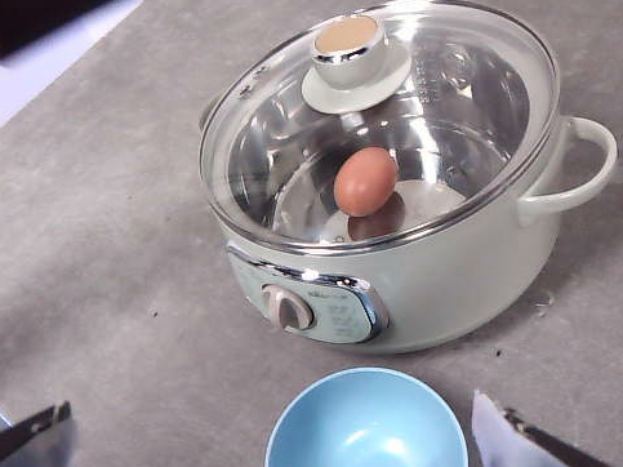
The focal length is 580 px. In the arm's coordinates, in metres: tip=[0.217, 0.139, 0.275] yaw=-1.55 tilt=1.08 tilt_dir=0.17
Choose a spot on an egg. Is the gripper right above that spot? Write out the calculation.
Egg: at (364, 182)
Where the gripper would land: below the picture
Error right in the picture ≈ 0.020 m
Error up in the picture ≈ 0.279 m
Picture right, in the arm's axes = (cos(yaw), sin(yaw)) = (cos(-1.55), sin(-1.55)) = (0.021, -1.000)
Picture up, in the arm's axes = (-sin(yaw), cos(yaw)) = (1.000, 0.021)
Move = error right × picture right + error up × picture up = 0.020 × (0.021, -1.000) + 0.279 × (1.000, 0.021) = (0.279, -0.014) m
Target = tip + move = (0.217, 0.139) + (0.279, -0.014) = (0.496, 0.125) m
Distance to move = √(0.279² + (-0.014)²) = 0.279 m
Lined up (within 0.02 m)? 0.279 ≥ 0.02, so no
